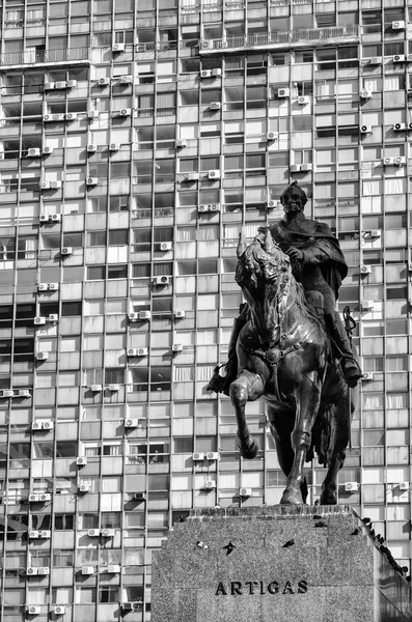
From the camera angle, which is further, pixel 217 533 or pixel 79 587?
pixel 79 587

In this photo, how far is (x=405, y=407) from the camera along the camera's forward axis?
2889 inches

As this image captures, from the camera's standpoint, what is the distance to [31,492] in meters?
75.7

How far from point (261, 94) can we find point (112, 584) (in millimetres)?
20556

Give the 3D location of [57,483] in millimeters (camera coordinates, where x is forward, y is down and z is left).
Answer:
(75500, 6676, 5734)

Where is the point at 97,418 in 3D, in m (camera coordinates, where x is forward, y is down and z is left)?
(75.81, 4.17, 4.23)

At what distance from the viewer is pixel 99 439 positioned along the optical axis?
75562mm

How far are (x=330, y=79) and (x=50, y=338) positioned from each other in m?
15.3

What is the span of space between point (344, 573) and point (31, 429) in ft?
169

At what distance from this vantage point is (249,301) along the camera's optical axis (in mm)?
27000

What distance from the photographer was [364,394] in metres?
73.9

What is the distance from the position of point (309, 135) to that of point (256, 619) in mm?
53591

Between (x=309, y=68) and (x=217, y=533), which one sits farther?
(x=309, y=68)

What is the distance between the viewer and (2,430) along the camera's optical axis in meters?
76.9

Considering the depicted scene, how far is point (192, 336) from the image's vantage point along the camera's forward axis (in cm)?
7588

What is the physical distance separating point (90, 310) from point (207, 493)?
356 inches

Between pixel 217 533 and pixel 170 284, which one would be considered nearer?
pixel 217 533

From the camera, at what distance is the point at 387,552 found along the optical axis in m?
28.1

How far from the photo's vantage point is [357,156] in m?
77.5

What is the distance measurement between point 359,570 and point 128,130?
54900 mm

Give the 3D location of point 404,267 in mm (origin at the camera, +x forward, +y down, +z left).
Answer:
(75500, -1664, -7659)
